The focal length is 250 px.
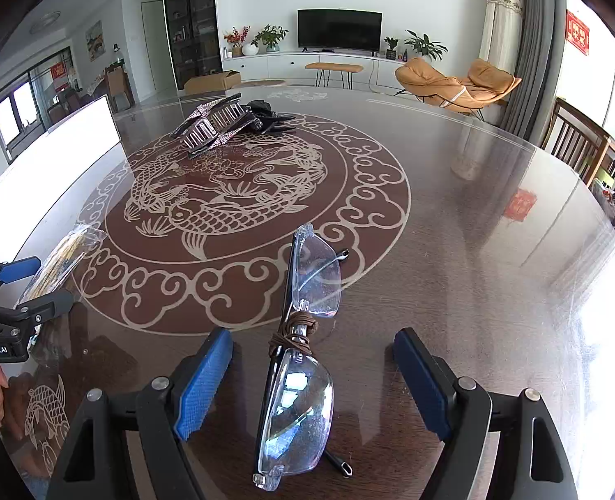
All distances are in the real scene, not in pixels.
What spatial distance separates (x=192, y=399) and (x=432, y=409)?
81 millimetres

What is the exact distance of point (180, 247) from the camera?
0.166 metres

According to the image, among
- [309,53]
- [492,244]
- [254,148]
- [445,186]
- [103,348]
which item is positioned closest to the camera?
[103,348]

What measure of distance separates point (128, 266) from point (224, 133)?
183 millimetres

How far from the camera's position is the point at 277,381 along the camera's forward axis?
85 millimetres

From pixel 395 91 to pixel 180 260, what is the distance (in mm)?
2695

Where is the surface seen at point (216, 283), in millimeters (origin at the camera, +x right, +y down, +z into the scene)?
(-55, 20, 145)

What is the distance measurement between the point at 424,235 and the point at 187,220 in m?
0.180

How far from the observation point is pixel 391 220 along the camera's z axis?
0.590 ft

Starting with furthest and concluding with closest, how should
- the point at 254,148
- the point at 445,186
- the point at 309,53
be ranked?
the point at 309,53
the point at 254,148
the point at 445,186

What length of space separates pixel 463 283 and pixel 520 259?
0.249 feet

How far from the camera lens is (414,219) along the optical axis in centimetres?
18.0

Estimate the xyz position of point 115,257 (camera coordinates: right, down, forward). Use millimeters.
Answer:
(-155, 3, 162)

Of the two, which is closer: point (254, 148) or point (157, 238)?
point (157, 238)

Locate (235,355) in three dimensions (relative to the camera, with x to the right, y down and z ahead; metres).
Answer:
(-0.036, 0.053, 0.116)

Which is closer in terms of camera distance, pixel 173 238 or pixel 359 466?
pixel 359 466

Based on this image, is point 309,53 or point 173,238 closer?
point 173,238

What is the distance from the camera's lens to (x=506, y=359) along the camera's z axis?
10.5cm

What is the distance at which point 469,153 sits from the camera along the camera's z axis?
271mm

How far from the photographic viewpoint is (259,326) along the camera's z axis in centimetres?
12.7

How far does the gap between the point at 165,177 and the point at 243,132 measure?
0.382 feet

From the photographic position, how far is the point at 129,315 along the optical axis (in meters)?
0.129

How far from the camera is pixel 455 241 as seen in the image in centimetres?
16.6
